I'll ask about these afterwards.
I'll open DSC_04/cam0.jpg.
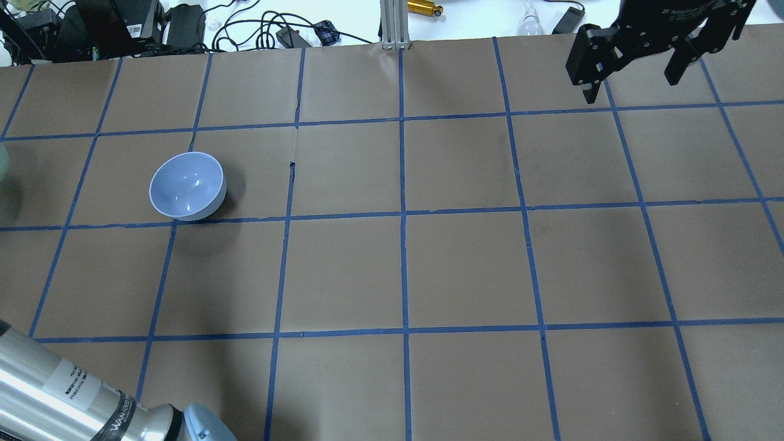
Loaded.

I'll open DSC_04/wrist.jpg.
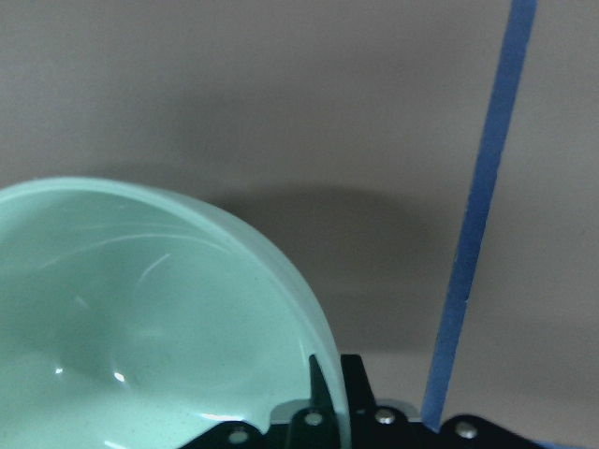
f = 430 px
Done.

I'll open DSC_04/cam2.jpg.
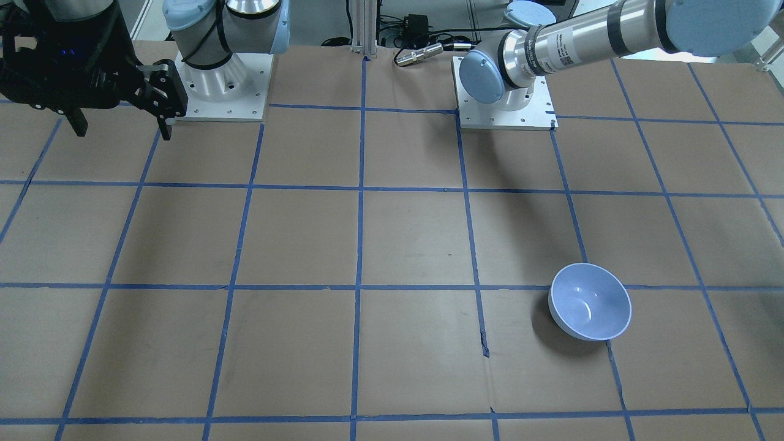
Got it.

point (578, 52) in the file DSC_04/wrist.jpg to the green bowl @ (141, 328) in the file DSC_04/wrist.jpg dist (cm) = 21.8
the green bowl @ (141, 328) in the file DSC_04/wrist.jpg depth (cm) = 18.9
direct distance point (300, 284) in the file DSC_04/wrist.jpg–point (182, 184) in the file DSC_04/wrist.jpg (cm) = 7.2
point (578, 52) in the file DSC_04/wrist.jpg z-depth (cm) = 17.8
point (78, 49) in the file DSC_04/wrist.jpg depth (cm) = 19.0
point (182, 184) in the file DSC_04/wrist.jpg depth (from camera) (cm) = 20.0
